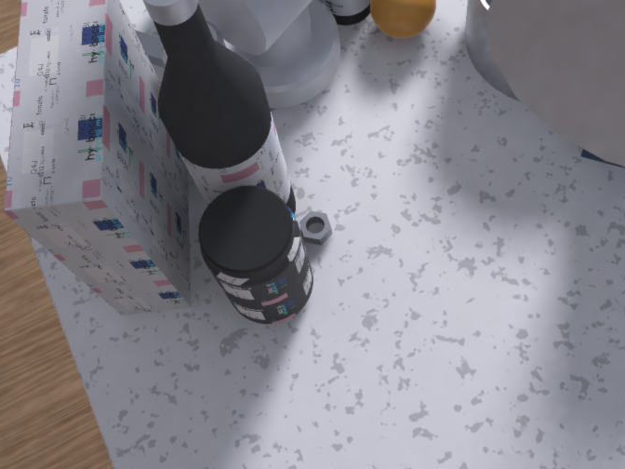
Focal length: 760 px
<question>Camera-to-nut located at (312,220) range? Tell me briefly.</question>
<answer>Looks like 0.684m.</answer>
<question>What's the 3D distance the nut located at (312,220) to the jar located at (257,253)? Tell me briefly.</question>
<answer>Straight line: 0.145m.</answer>
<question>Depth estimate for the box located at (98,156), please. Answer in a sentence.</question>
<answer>It's roughly 0.478m from the lens.</answer>
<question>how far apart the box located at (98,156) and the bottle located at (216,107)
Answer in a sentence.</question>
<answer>The distance is about 0.083m.</answer>
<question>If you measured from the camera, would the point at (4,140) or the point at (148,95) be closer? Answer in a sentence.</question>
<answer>The nearer one is the point at (148,95).</answer>
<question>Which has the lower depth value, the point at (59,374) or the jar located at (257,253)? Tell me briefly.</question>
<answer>The jar located at (257,253), it seems.</answer>
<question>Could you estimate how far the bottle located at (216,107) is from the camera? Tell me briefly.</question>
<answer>Maybe 0.499m.</answer>
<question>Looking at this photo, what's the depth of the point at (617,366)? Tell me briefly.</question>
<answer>Estimated at 0.616m.</answer>
